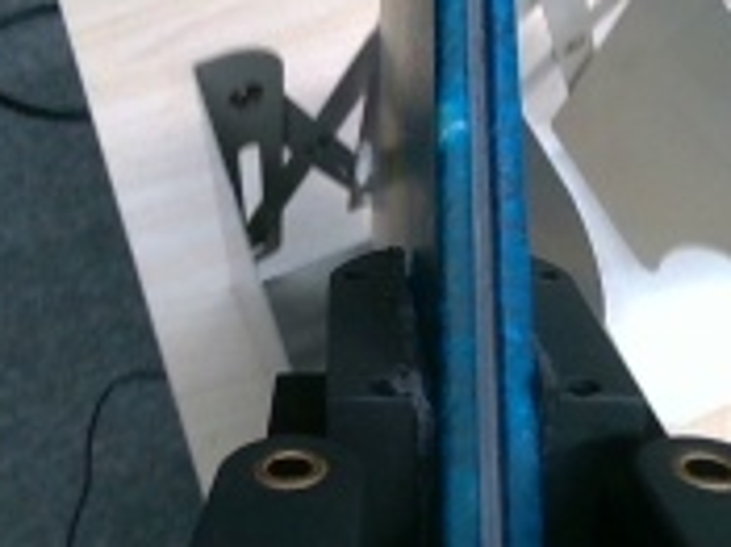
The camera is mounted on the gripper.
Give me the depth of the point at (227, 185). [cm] 38.6
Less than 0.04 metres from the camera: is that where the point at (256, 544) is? no
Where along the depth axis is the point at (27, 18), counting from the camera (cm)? 116.6
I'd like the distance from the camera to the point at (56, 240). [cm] 107.7
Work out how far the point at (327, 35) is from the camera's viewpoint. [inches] 16.7
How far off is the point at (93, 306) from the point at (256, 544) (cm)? 103.8
